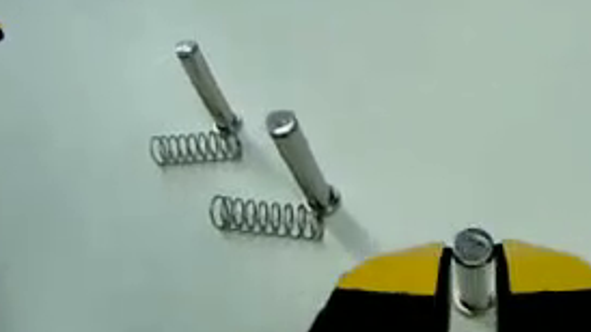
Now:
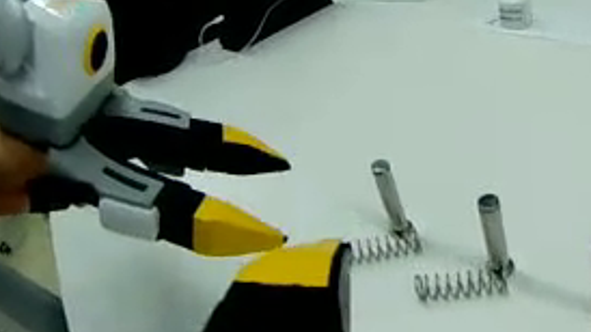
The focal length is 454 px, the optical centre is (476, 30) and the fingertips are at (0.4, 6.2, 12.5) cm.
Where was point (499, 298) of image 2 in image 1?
[311, 243]
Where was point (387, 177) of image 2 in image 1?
[195, 61]
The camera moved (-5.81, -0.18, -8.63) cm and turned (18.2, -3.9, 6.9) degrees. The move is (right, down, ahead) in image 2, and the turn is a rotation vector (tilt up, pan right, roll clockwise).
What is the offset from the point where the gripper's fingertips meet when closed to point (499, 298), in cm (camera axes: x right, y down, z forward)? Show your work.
In image 1: (311, 243)
Lens distortion: significant, but it mostly cancels in the depth
Corrected for the turn = (311, 243) rotated by (-18.2, 3.9, -6.9) degrees = (352, 472)
Shift in y = 472 − 298 = 174 px
Pixels from centre = 472 − 30 = 442 px
Depth = (focal length × move down − pixels from centre × move ahead) ÷ shift = (454 × (-0.18) − 442 × (-8.63)) ÷ 174 = (-81.72 − (-3814.46)) ÷ 174 = 3732.74 ÷ 174 = 21.5 cm
Right of the camera ≈ 1.2 cm
Down from the camera ≈ 14.6 cm
From the fingertips = (right, down, depth) − fingertips = (1.2, 14.6, 21.5) − (0.4, 6.2, 12.5) = (0.8, 8.4, 9.0) cm
Between the fingers? no
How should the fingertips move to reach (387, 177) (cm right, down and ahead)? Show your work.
In image 1: (195, 61)
Lens distortion: too large to triangulate
Depth by eye ≈ 25.9 cm
Right of the camera ≈ -5.4 cm
Down from the camera ≈ 8.9 cm
From the fingertips = (right, down, depth) − fingertips = (-5.4, 8.9, 25.9) − (0.4, 6.2, 12.5) = (-5.8, 2.7, 13.4) cm
Between the fingers? no
